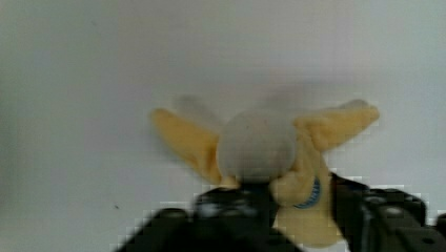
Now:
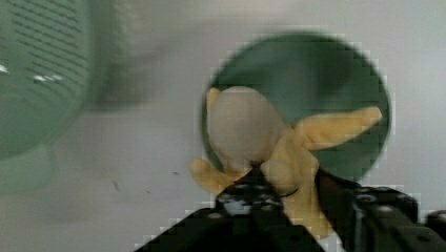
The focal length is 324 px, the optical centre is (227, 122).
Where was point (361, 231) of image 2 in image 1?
on the gripper
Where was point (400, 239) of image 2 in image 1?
on the gripper
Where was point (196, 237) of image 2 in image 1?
on the gripper
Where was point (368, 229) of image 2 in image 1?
on the gripper
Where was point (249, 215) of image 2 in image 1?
on the gripper
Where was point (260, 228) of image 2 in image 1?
on the gripper
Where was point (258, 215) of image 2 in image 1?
on the gripper
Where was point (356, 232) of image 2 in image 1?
on the gripper
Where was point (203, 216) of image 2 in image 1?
on the gripper
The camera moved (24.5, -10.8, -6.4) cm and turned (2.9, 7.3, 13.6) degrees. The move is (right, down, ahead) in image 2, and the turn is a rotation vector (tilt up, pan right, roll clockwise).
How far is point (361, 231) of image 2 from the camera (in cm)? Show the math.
In image 1: it moves with the camera, so can't triangulate
Estimated depth ≈ 12.3 cm
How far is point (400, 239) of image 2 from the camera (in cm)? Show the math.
In image 1: it moves with the camera, so can't triangulate
Estimated depth ≈ 8.9 cm
